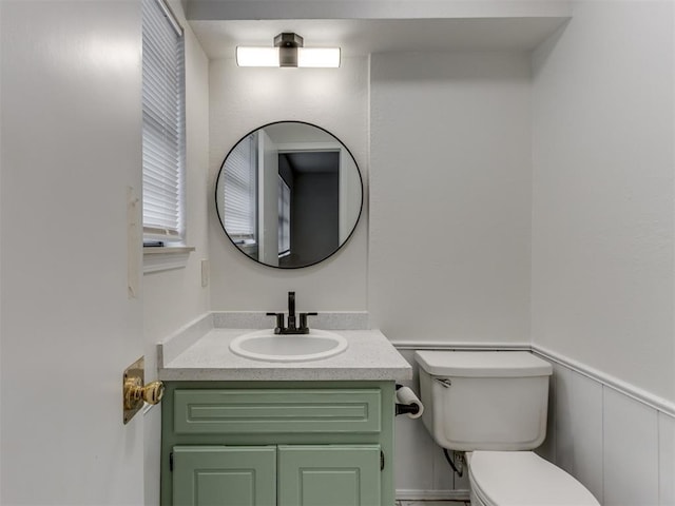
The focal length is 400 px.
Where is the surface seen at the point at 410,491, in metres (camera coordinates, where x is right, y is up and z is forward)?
(0.34, -1.12, 1.86)

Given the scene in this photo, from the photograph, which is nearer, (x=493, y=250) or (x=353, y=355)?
(x=353, y=355)

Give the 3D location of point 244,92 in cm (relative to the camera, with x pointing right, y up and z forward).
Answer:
(-45, 77, 191)

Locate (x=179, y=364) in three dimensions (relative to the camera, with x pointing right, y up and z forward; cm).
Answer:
(-54, -38, 135)

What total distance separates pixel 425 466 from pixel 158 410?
124 cm

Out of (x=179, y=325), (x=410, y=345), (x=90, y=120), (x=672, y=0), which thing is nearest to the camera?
(x=90, y=120)

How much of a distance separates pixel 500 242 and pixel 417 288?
0.45m

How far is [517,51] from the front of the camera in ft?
6.09

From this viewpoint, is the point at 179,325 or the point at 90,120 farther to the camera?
the point at 179,325

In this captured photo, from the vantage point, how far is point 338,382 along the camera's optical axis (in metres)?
1.37

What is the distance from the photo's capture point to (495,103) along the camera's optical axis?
6.12 feet

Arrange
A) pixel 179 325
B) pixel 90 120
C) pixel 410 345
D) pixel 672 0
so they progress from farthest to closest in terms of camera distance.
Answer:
pixel 410 345 → pixel 179 325 → pixel 672 0 → pixel 90 120

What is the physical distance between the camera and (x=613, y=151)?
1346mm

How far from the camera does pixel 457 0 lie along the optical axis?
1.59 m

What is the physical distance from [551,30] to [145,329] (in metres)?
1.95

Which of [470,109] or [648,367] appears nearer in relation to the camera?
[648,367]

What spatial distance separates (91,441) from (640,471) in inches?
59.4

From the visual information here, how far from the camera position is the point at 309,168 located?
1.94 metres

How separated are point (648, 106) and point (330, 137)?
3.98 ft

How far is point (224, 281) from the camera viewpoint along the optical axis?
1928 mm

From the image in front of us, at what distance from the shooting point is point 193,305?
1660mm

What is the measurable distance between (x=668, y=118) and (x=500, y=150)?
0.77 metres

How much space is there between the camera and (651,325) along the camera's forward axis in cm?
119
